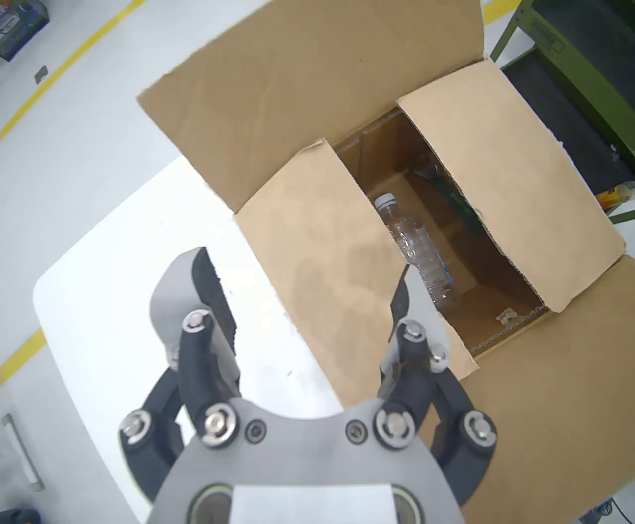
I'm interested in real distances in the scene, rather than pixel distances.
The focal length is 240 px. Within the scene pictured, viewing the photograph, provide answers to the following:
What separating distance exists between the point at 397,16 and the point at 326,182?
155mm

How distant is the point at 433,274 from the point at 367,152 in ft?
0.60

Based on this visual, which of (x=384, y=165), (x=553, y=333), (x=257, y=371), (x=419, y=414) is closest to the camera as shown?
(x=419, y=414)

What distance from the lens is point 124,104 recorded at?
119.9 cm

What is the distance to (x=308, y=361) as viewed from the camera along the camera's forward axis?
1.266ft

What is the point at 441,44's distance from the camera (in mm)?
208

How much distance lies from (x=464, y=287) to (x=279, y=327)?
0.30 meters

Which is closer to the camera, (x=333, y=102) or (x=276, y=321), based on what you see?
(x=333, y=102)

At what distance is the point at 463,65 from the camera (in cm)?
22.4

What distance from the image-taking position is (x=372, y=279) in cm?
21.5

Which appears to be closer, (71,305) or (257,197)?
(257,197)

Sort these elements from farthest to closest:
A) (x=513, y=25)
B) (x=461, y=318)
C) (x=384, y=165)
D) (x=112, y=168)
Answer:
(x=112, y=168)
(x=513, y=25)
(x=384, y=165)
(x=461, y=318)

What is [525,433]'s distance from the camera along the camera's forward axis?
0.16 m

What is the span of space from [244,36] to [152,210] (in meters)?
0.38

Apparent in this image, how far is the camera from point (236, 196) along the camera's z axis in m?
0.24

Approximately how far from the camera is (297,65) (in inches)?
7.56

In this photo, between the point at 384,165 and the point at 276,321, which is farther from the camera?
the point at 276,321

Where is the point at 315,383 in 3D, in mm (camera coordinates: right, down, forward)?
(10, 194, 381)

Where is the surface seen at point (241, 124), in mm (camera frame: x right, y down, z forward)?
(-60, -124, 205)

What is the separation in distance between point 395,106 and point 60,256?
1731mm

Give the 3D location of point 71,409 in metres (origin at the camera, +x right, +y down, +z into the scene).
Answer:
(-1.234, 0.752, 1.112)

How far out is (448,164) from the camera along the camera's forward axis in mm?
204

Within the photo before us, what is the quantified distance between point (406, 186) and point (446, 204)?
6.9 centimetres
